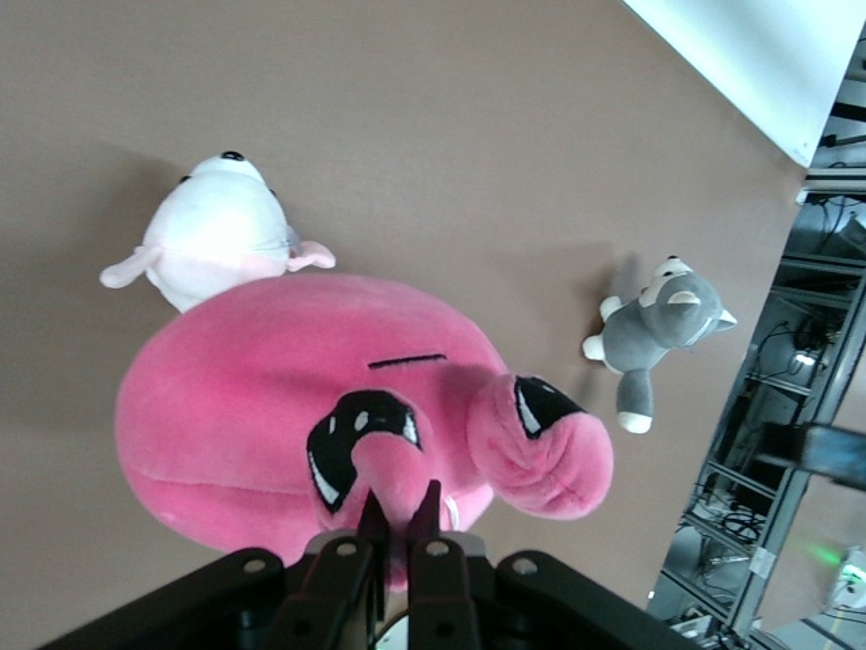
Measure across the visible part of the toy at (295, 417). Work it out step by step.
Physical size ≈ 17.2 cm
Edges: (116, 445), (540, 380)
Size in the image = √((540 − 116)² + (445 − 380)²) = 429 px
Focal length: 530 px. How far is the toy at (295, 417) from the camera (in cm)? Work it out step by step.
Distance = focal length × physical size / size in the image = 530 × 17.2 / 429 = 21.2 cm
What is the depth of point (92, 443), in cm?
50.1
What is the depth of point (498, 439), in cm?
21.1
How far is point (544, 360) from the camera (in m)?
0.806
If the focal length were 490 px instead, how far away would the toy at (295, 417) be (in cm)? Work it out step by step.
Distance = focal length × physical size / size in the image = 490 × 17.2 / 429 = 19.6 cm
